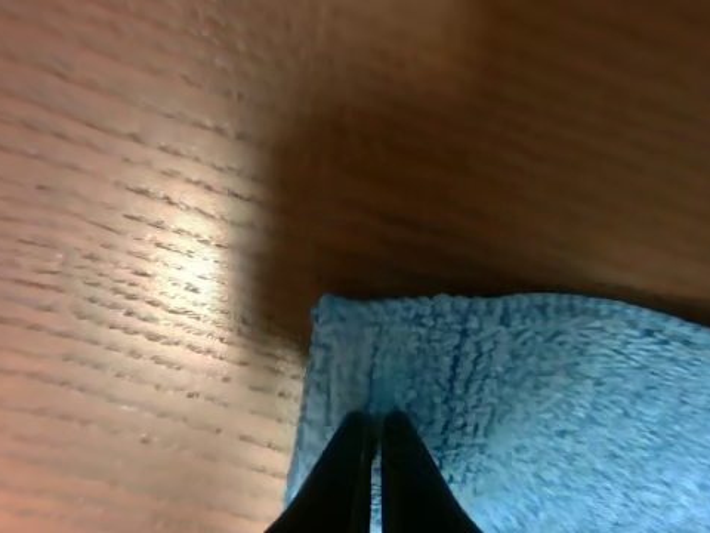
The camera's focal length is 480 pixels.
**How far off is the cloth seen at x=564, y=400 from whoever took this picture? Roughly is fine. Say it as you would aloud.**
nine centimetres

**What's the distance from my viewpoint to the point at x=471, y=305? Roughly is fine. Say it as you would aloud.**
nine centimetres

**Depth of the point at x=610, y=342 from the viewer? Roughly is fine. Say it as you would aloud.**
nine centimetres

**Find the depth of the point at x=30, y=287. Roughly is fine. Say it as you would aloud.**
nine centimetres

**Could you estimate how far the point at x=690, y=58 is from the camera? Roughly is fine. Say it as you would aloud.**
seven centimetres

**Which one is more distant from the lens: the point at x=503, y=422 or the point at x=145, y=24?**
the point at x=503, y=422

**Does the gap between the lens and the point at x=556, y=375 exceed 4.7 centimetres? (Y/N)**
Y

**Estimate, in the real 3D scene, the distance from the cloth seen at x=564, y=400 to the point at x=690, y=58. Roughly is fine. Say it as you would aloud.**
six centimetres

